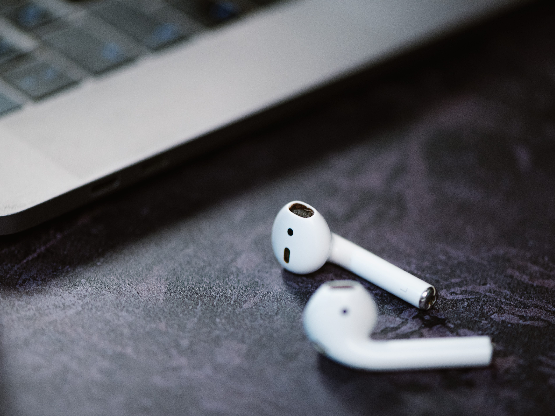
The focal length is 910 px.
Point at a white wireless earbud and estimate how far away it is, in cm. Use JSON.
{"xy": [354, 326], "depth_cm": 18.9}
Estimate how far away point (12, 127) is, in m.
0.24
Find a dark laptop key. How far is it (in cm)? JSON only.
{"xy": [89, 50], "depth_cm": 26.7}
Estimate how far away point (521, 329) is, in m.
0.21
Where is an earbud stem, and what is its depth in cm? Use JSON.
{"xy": [415, 352], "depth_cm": 19.2}
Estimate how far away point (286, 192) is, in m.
0.25
